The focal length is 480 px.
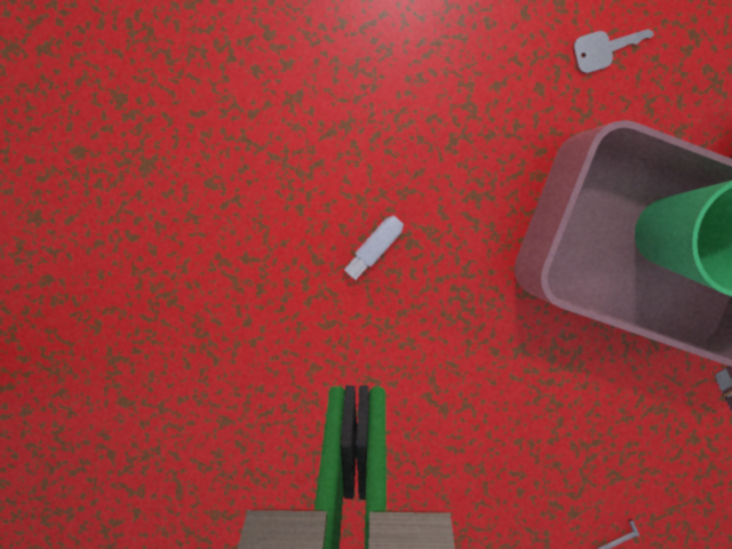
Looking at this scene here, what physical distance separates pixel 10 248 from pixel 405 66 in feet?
1.093

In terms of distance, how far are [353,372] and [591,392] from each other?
0.659 ft

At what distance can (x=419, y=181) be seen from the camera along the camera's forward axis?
0.378m

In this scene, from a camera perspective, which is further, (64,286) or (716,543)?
(716,543)

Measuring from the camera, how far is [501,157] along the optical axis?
378 mm

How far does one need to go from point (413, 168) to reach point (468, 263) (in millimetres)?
87

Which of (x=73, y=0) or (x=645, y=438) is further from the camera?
(x=645, y=438)

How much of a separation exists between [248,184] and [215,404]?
0.180 metres

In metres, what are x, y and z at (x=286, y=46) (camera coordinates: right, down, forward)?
(-0.059, -0.170, 0.361)

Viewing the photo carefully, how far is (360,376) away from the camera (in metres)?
0.398

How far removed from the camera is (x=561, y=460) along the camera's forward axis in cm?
41.5

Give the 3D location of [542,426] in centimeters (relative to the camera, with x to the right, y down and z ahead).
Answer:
(14.9, 12.8, 41.0)

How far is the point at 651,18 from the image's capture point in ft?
1.207

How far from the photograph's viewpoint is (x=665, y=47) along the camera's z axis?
371mm

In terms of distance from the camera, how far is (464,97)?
37.1cm

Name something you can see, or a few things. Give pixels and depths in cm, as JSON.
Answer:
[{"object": "bin", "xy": [607, 241], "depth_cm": 38.7}, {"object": "cup", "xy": [677, 235], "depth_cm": 32.3}, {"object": "hex key", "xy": [622, 538], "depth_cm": 42.4}, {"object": "plug", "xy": [374, 246], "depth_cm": 37.2}]

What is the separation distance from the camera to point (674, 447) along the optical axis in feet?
1.367

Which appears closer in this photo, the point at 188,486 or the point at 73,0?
the point at 73,0
